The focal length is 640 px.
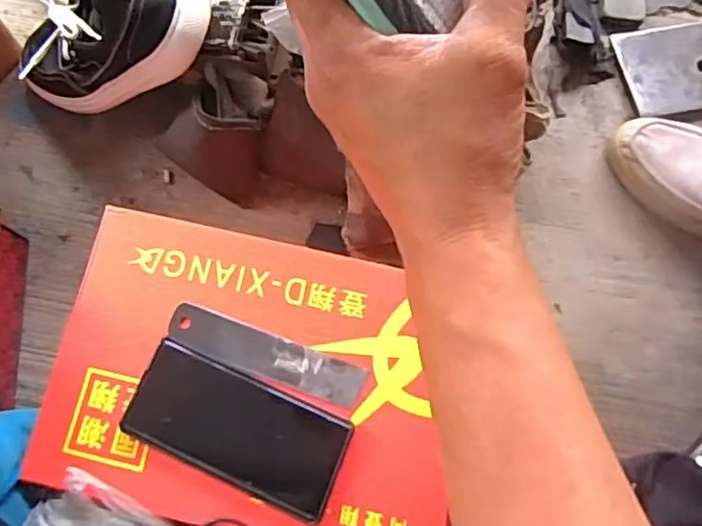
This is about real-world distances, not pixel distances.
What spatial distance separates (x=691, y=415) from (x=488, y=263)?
1.704 ft

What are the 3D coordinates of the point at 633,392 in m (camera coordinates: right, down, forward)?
(0.262, 0.115, 0.660)

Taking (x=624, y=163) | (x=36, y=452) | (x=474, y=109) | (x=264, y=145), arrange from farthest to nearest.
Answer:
1. (x=624, y=163)
2. (x=264, y=145)
3. (x=36, y=452)
4. (x=474, y=109)

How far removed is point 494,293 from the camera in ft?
0.77

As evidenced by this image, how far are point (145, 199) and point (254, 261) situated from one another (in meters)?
0.19

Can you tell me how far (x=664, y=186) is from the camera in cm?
66.8

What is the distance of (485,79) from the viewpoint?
0.23 metres

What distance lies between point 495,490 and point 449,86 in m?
0.14

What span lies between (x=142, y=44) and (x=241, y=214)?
0.669 feet

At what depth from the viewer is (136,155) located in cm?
66.4

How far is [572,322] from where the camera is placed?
2.204 ft

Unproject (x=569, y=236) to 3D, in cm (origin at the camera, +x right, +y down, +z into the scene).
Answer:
(22.2, -3.3, 68.9)

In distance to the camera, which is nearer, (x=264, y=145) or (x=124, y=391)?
(x=124, y=391)

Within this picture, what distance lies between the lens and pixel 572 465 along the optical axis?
0.705 ft

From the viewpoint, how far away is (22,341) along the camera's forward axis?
61.4 centimetres

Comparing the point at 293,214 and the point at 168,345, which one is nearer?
the point at 168,345

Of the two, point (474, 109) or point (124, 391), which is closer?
point (474, 109)

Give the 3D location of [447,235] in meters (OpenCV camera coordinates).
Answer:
(0.035, -0.012, 0.242)

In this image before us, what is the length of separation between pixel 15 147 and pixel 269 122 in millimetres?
281

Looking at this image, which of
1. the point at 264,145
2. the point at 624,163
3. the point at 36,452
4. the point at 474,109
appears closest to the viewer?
the point at 474,109

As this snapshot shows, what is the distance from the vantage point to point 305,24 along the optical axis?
0.798 feet

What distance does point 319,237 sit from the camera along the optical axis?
661mm

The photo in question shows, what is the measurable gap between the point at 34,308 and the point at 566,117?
23.54 inches
